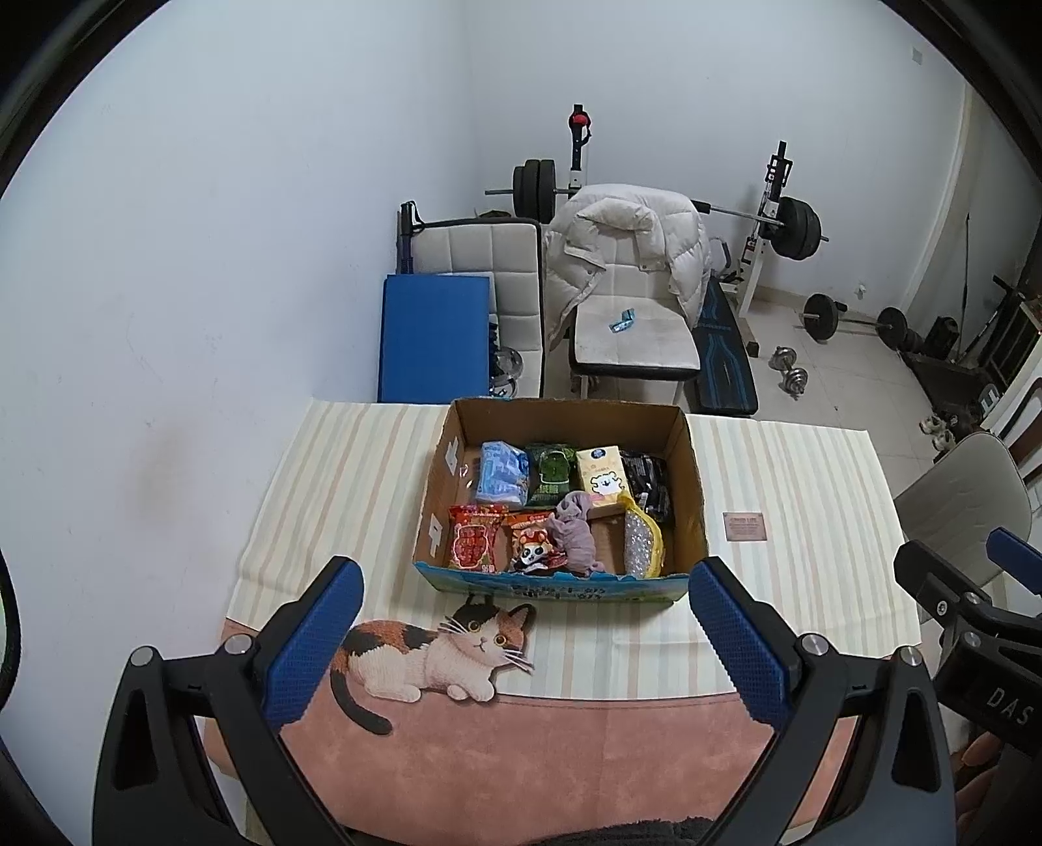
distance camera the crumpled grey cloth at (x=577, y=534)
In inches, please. 19.1 inches
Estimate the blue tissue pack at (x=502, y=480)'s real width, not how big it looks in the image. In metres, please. 0.075 metres
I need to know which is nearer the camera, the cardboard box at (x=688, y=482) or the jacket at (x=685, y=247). The cardboard box
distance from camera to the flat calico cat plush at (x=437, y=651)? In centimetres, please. 45.5 centimetres
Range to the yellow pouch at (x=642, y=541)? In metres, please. 0.483 metres
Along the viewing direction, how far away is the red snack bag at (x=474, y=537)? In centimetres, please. 50.8 centimetres
